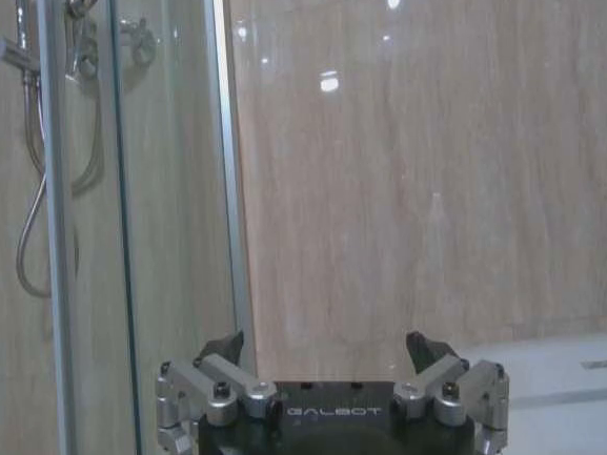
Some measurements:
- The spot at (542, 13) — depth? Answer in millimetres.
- 777 mm.
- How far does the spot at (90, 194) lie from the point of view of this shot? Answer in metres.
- 0.404 m.
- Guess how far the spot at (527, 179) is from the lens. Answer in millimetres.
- 760 mm.
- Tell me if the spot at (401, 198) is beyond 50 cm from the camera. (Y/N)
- Y.
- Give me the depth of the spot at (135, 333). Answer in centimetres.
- 43.8 cm.
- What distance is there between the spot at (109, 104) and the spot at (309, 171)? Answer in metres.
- 0.464 m.
